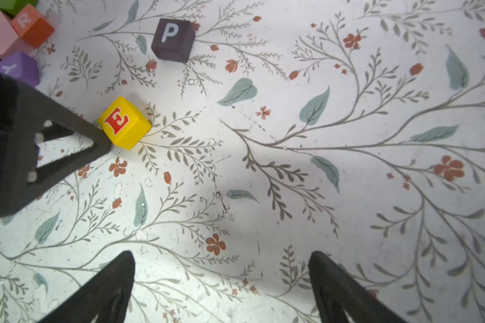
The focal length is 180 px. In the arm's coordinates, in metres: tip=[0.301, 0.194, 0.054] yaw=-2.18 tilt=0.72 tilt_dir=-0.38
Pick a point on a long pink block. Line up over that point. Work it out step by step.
Long pink block: at (10, 43)
Where the gripper would land: (234, 247)
Offset right in the image ≈ -0.234 m
Offset up in the image ≈ 0.184 m
Image right, in the arm's axes = (cos(yaw), sin(yaw)) = (cos(-2.18), sin(-2.18)) = (-0.572, -0.820)
Image up, in the arm's axes = (-sin(yaw), cos(yaw)) = (0.820, -0.572)
Move = offset right × image right + offset up × image up = -0.234 × (-0.572, -0.820) + 0.184 × (0.820, -0.572) = (0.285, 0.087) m
New position = tip + move = (0.301, 0.194) + (0.285, 0.087) = (0.586, 0.281) m
Length of the move = √(0.285² + 0.087²) = 0.298 m
Lined up already (within 0.02 m)? 0.298 ≥ 0.02, so no
